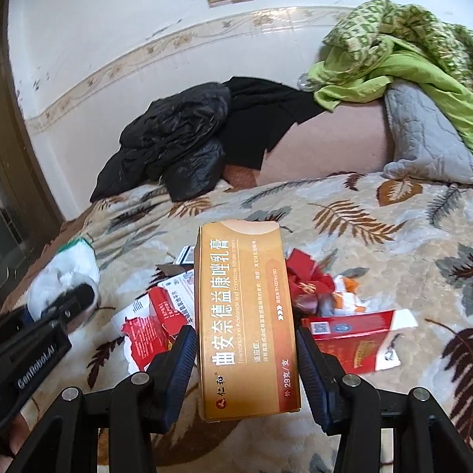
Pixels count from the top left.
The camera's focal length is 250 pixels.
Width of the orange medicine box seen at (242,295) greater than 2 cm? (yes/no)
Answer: Yes
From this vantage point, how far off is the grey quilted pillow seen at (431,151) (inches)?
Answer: 14.9 in
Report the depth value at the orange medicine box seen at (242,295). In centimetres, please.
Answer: 11.3 cm
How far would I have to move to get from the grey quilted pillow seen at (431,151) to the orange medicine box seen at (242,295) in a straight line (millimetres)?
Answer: 566 mm
